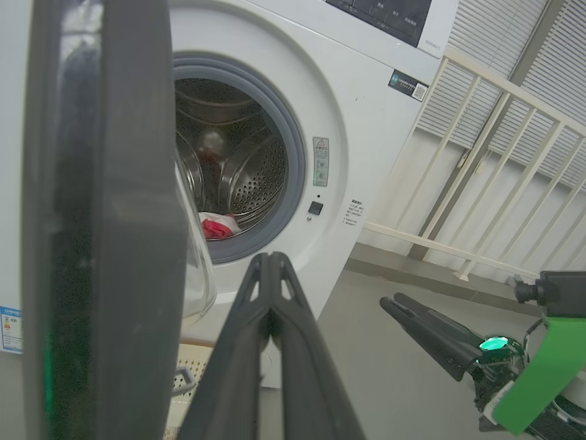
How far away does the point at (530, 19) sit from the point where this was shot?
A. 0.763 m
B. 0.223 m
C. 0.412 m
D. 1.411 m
D.
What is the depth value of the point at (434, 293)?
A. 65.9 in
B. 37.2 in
A.
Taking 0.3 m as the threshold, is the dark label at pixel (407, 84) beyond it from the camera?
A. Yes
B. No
A.
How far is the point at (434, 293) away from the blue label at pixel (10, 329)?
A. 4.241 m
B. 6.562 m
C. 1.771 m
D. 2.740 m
C.
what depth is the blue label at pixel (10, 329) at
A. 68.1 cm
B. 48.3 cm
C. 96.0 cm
B.
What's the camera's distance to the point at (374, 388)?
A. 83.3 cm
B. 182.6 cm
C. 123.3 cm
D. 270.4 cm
A.
